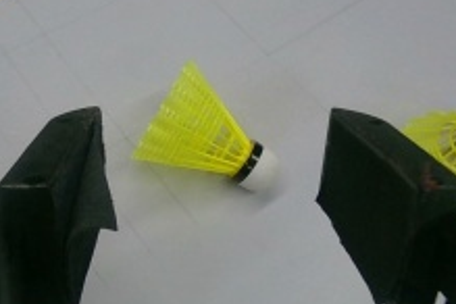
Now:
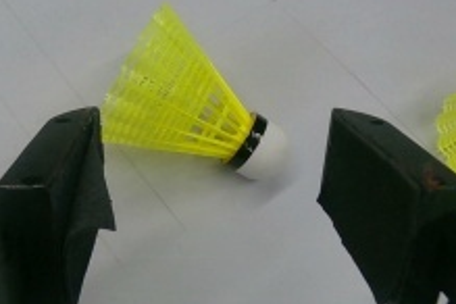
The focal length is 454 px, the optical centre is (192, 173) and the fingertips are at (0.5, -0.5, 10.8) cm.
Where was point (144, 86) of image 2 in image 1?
[175, 119]
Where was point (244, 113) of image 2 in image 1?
[246, 140]
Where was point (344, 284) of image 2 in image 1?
[333, 287]
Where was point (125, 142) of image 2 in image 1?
[157, 160]
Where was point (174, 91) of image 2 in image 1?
[196, 123]
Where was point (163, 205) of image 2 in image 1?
[182, 210]
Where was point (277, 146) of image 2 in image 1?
[271, 165]
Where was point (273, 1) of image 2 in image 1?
[267, 55]
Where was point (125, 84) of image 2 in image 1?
[162, 118]
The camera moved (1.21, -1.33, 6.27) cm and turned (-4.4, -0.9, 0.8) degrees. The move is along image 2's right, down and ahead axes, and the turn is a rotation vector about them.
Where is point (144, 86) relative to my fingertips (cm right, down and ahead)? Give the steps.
In image 1: (175, 119)
Lens distortion: small
Corrected for the turn = (175, 119) rotated by (4.4, 0.9, -0.8) degrees = (181, 83)
Shift in x = 181 - 144 = 37 px
Pixels from centre = 181 - 192 = -11 px
Depth = (focal length * move right - pixels from centre * move ahead) / shift = (454 * 1.21 - (-11) * 6.27) / 37 = (549.34 - (-68.97)) / 37 = 618.31 / 37 = 16.7 cm
Right of the camera = (x - centre x) * depth / focal length = (144 - 192) * 16.7 / 454 = -1.8 cm
Down from the camera = (y - centre y) * depth / focal length = (86 - 173) * 16.7 / 454 = -3.2 cm
From the fingertips = (right, down, depth) - fingertips = (-1.8, -3.2, 16.7) - (0.5, -0.5, 10.8) = (-2.3, -2.7, 5.9) cm
Between the fingers? no
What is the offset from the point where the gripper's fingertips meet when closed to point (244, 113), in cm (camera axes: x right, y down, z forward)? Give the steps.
In image 1: (246, 140)
Lens distortion: small
Corrected for the turn = (246, 140) rotated by (4.4, 0.9, -0.8) degrees = (253, 104)
Shift in x = 253 - 244 = 9 px, too small to triangulate
Depth: about 19.2 cm
Right of the camera = (x - centre x) * depth / focal length = (244 - 192) * 19.2 / 454 = 2.2 cm
Down from the camera = (y - centre y) * depth / focal length = (113 - 173) * 19.2 / 454 = -2.5 cm
From the fingertips = (right, down, depth) - fingertips = (2.2, -2.5, 19.2) - (0.5, -0.5, 10.8) = (1.7, -2.0, 8.4) cm
Between the fingers? no
